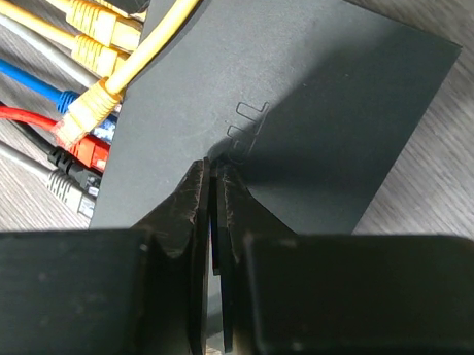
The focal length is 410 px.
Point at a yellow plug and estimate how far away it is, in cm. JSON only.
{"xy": [104, 26], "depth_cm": 15.7}
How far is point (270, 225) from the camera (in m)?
0.086
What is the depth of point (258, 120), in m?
0.142
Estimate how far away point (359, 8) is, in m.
0.121
